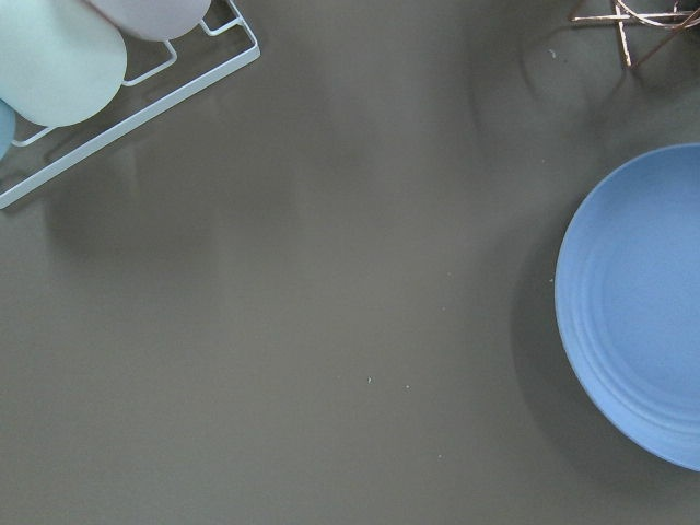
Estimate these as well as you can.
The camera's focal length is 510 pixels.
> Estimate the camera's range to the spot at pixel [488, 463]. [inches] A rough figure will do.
14 in.
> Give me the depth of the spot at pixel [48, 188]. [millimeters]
373 mm.
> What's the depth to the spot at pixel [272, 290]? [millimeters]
367 mm.
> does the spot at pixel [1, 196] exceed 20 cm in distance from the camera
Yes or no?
Yes.
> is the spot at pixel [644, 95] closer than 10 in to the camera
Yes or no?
No.
